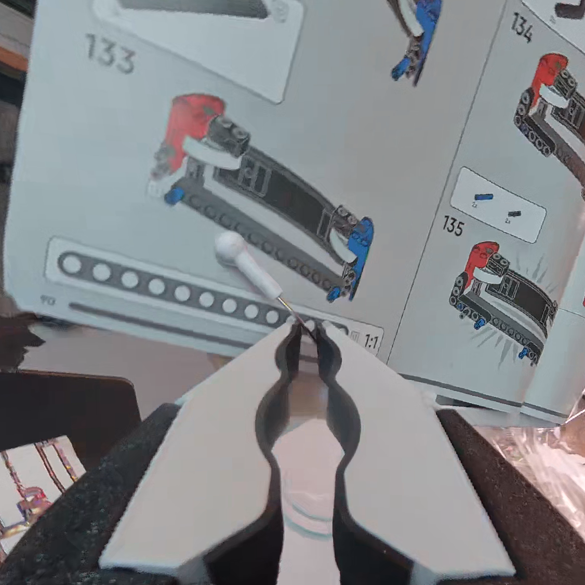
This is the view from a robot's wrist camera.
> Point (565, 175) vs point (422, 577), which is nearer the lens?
Point (422, 577) sits closer.
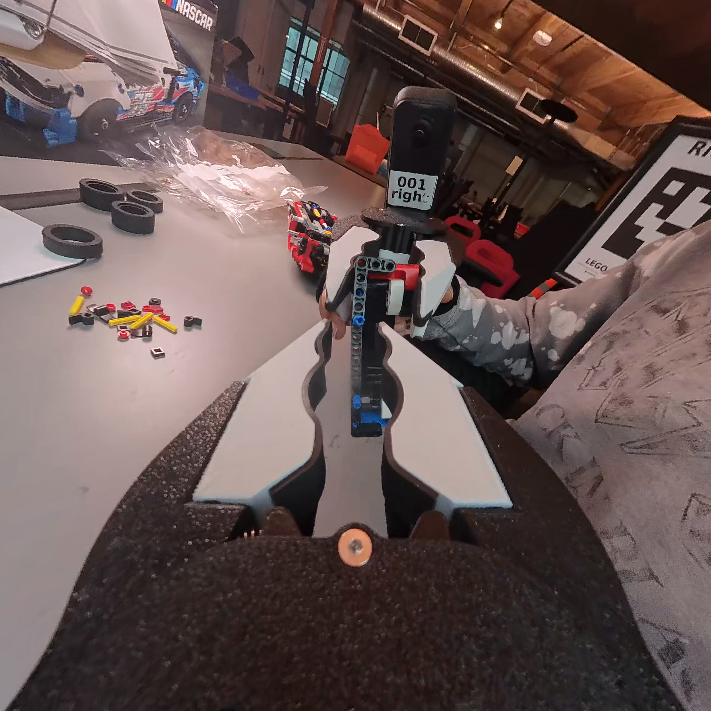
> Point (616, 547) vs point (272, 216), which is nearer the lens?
Point (616, 547) sits closer.
